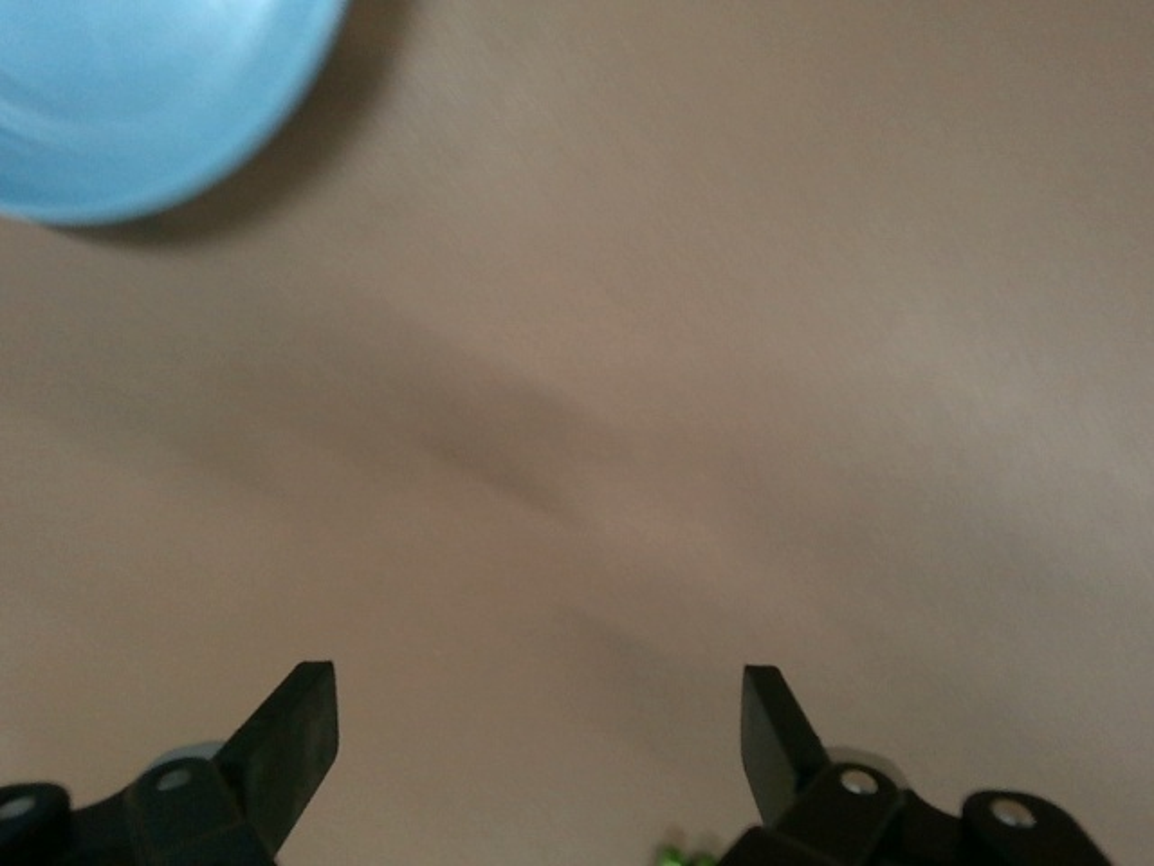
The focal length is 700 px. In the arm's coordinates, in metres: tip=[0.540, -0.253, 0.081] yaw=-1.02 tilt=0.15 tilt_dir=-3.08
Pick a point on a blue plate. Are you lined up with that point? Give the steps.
Blue plate: at (134, 100)
Spot straight below the gripper: (570, 561)
Offset right in the image ≈ -0.130 m
Offset up in the image ≈ 0.155 m
Image right, in the arm's axes = (cos(yaw), sin(yaw)) = (cos(-1.02), sin(-1.02)) = (0.523, -0.852)
Image up, in the arm's axes = (-sin(yaw), cos(yaw)) = (0.852, 0.523)
Move = offset right * image right + offset up * image up = -0.130 * (0.523, -0.852) + 0.155 * (0.852, 0.523) = (0.064, 0.192) m
New position = tip + move = (0.540, -0.253) + (0.064, 0.192) = (0.604, -0.061) m
Length of the move = sqrt(0.064^2 + 0.192^2) = 0.202 m
Lined up (within 0.02 m)? 0.202 >= 0.02, so no
